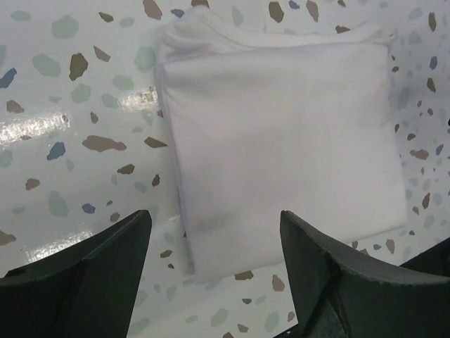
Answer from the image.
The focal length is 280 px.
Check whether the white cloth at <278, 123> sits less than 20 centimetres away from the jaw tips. yes
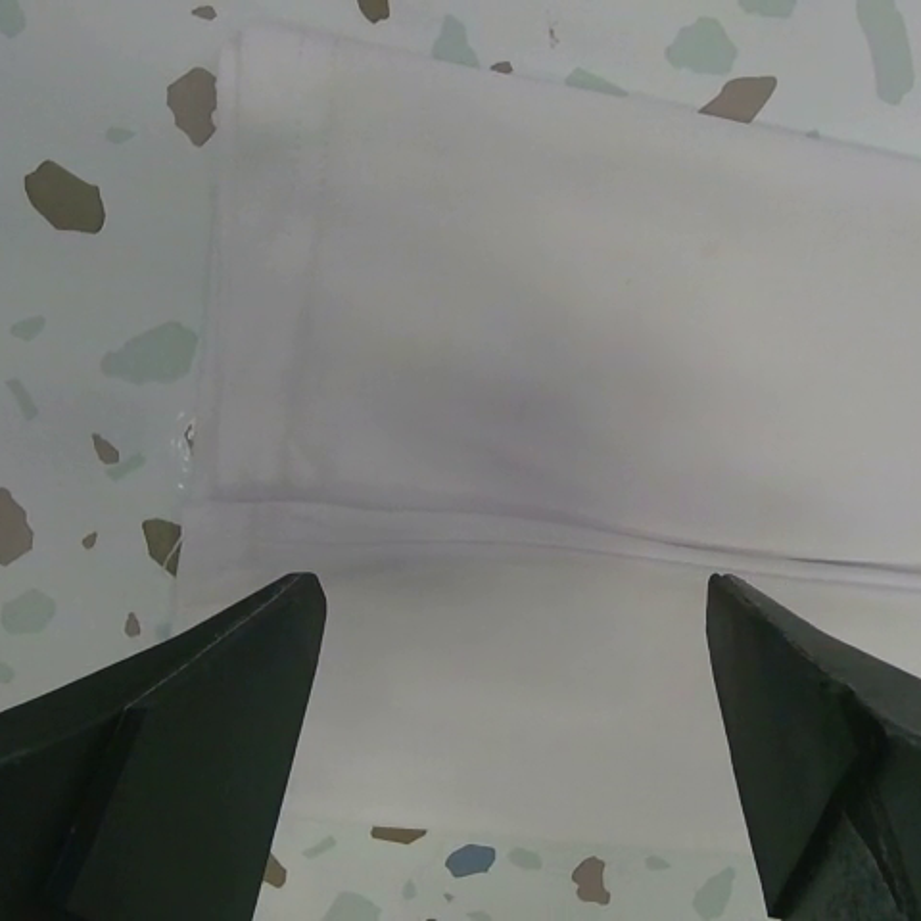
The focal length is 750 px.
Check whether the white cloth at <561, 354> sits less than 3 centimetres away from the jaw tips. no
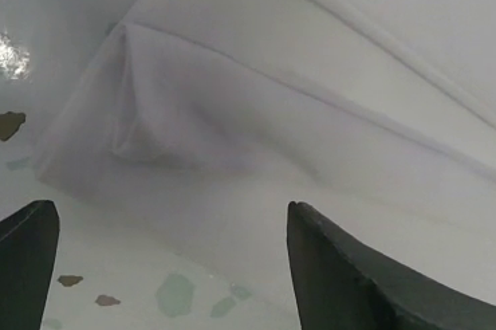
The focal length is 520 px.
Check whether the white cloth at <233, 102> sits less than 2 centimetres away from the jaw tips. no
